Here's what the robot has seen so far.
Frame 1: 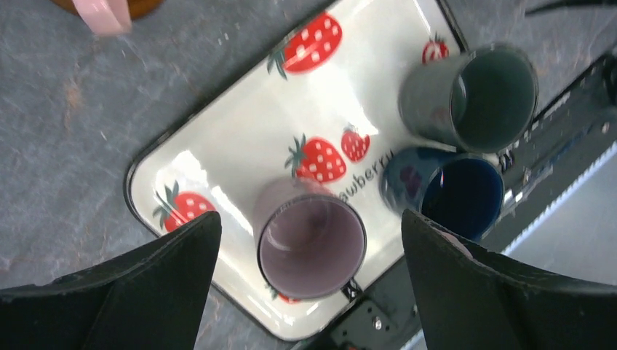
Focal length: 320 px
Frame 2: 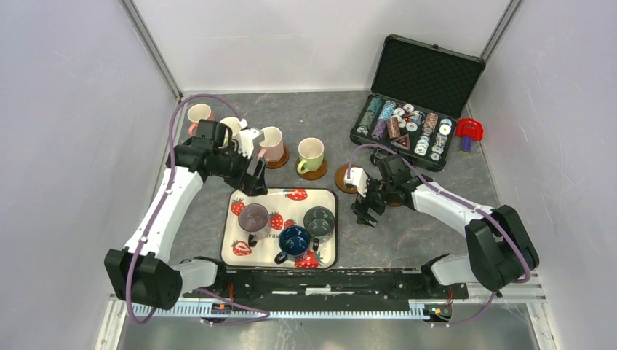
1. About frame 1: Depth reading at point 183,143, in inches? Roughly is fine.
roughly 11 in
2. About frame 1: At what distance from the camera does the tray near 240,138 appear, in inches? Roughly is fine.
roughly 12 in
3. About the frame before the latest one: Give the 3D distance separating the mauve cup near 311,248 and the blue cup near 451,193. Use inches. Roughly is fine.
roughly 6 in
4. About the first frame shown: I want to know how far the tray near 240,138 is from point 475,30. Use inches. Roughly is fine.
roughly 11 in
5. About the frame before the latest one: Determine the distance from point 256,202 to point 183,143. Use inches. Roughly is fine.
roughly 3 in
